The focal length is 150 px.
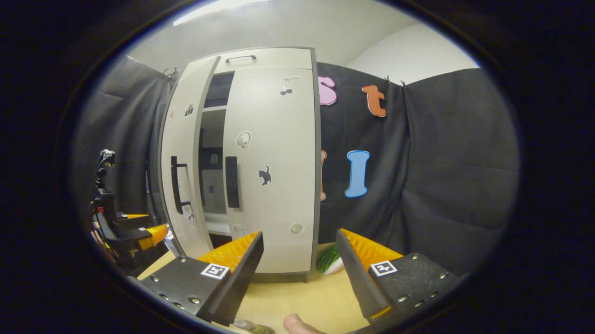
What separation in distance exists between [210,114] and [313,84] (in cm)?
35.8

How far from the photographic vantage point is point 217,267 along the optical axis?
0.209 ft

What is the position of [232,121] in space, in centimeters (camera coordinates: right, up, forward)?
(-17.3, 14.8, 34.3)

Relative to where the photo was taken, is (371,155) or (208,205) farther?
(371,155)

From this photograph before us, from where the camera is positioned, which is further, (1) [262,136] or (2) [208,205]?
(2) [208,205]

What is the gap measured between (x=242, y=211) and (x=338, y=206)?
0.601 metres

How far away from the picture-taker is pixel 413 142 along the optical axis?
2.699 feet

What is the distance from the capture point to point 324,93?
2.473 feet

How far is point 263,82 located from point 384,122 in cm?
84.3

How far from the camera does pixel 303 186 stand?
0.399 meters

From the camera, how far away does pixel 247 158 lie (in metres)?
0.356

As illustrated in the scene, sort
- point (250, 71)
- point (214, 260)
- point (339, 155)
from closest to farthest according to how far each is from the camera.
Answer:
1. point (214, 260)
2. point (250, 71)
3. point (339, 155)

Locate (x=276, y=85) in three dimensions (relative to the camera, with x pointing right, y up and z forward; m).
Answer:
(-0.063, 0.285, 0.368)

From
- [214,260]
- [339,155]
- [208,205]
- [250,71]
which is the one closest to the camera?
[214,260]

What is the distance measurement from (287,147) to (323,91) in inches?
24.33

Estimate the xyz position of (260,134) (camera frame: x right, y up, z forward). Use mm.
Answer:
(-97, 105, 362)

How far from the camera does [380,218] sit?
87.3 centimetres

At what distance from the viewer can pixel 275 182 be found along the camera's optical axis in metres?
0.380

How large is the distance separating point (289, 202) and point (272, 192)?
5.7 centimetres

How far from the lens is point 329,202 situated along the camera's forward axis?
804mm

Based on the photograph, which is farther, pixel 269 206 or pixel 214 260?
pixel 269 206

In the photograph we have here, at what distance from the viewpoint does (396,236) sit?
85.3cm

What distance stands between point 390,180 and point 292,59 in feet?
3.059
